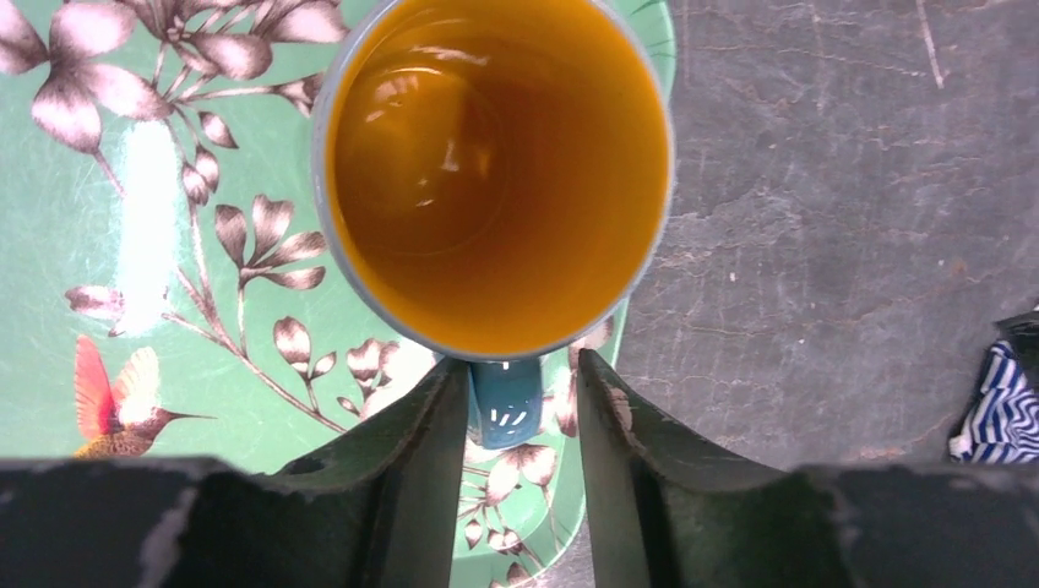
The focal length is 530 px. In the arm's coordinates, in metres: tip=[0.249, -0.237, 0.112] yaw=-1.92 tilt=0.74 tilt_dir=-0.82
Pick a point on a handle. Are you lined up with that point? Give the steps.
Handle: at (505, 410)
Spot straight below the gripper: (520, 361)
Gap right in the picture: about -0.006 m
Gap up in the picture: about -0.012 m
Picture right, in the arm's axes = (cos(yaw), sin(yaw)) = (cos(-1.92), sin(-1.92)) = (-0.342, -0.940)
Picture up, in the arm's axes = (-sin(yaw), cos(yaw)) = (0.940, -0.342)
Move = gap right * picture right + gap up * picture up = -0.006 * (-0.342, -0.940) + (-0.012) * (0.940, -0.342) = (-0.009, 0.010) m
New position = tip + move = (0.249, -0.237) + (-0.009, 0.010) = (0.240, -0.227) m
Distance to move = sqrt((-0.009)^2 + 0.010^2) = 0.013 m
Lined up (within 0.02 m)? 0.013 < 0.02, so yes
